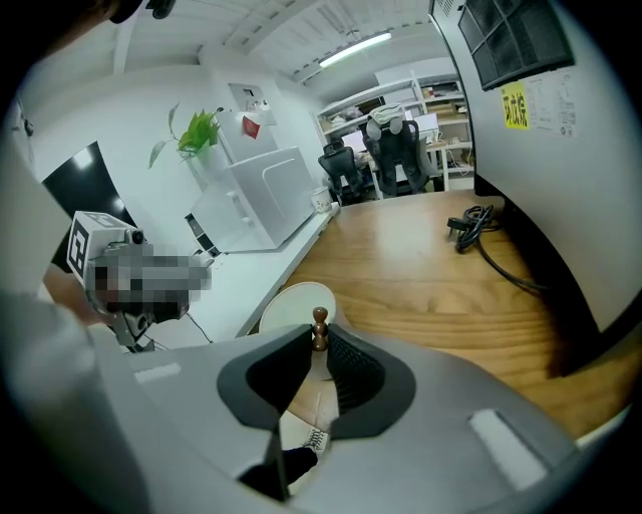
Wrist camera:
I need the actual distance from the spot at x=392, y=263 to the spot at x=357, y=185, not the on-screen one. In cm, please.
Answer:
219.3 cm.
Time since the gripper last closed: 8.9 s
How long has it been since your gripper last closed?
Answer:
8.9 s
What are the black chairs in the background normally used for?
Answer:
Sitting on
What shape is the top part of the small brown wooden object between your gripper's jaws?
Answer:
Round, like a ball
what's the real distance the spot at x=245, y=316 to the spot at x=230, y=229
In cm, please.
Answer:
32.5 cm.
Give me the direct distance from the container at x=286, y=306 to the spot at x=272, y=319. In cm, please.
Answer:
2.0 cm.
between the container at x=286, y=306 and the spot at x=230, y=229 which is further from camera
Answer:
The spot at x=230, y=229.
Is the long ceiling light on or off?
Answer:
On
